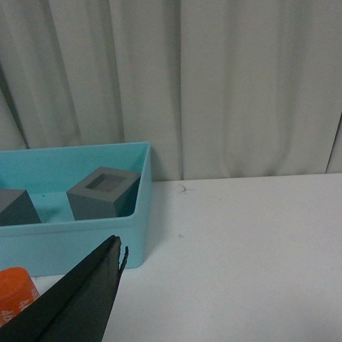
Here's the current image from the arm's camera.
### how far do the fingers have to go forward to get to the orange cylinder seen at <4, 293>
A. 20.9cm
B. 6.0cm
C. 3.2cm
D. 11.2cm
D

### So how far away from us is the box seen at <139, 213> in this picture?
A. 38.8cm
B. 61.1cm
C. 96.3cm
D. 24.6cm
A

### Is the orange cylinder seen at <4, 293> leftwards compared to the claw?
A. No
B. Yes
B

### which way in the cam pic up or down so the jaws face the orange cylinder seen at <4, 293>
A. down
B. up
A

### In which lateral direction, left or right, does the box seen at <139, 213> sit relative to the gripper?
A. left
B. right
A

